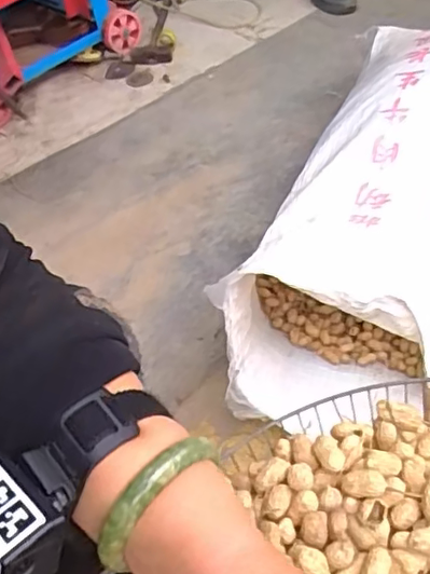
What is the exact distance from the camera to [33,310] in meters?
0.342

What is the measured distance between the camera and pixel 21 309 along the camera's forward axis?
1.110ft

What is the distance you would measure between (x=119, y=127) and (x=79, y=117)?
10.9 centimetres

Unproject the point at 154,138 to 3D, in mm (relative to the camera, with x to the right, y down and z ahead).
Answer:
(-127, -323, 1315)

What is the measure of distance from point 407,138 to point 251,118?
1.564 feet

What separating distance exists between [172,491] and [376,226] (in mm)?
666

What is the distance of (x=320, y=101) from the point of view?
4.476 feet

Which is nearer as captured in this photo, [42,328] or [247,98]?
[42,328]

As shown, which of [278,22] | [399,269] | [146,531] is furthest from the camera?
[278,22]

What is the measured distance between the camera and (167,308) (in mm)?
1057

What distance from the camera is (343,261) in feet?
2.593

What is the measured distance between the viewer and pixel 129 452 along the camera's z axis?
30.4cm

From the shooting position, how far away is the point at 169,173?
4.076ft

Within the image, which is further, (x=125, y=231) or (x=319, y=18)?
(x=319, y=18)

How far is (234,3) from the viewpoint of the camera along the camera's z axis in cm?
161.6

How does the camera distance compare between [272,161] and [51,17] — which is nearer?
[272,161]

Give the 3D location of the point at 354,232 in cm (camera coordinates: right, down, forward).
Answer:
(20.0, -8.0, 85.5)

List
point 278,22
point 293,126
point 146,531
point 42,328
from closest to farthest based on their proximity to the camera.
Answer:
point 146,531, point 42,328, point 293,126, point 278,22

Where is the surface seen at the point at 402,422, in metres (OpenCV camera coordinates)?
(0.127, 0.090, 0.409)

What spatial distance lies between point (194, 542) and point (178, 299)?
78.8 cm

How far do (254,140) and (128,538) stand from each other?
1103mm

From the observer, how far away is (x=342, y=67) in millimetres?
1400

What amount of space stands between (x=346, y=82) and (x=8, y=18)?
2.873 ft
